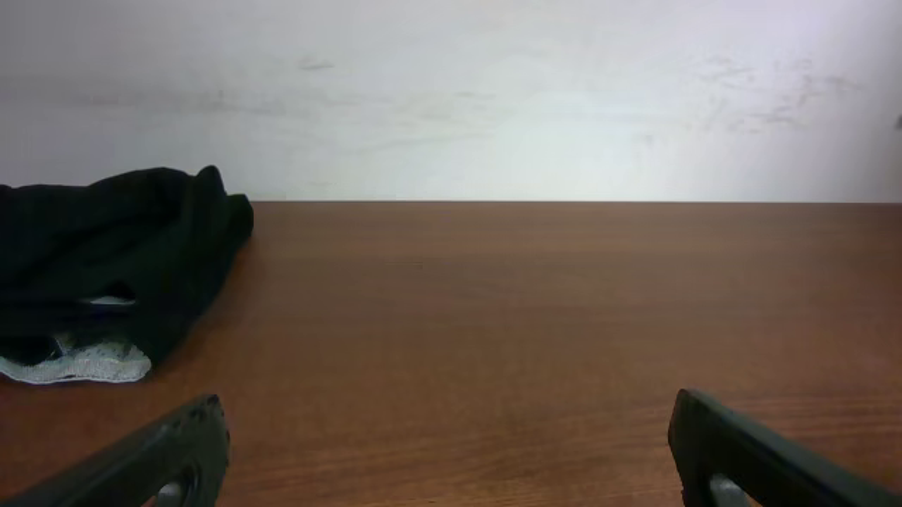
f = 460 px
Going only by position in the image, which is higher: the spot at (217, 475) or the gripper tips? the gripper tips
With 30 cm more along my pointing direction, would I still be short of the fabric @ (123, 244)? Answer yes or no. no
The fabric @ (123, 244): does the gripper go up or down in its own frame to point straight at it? down
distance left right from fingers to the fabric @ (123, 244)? left 10.0 in
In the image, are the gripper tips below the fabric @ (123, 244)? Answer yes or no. yes
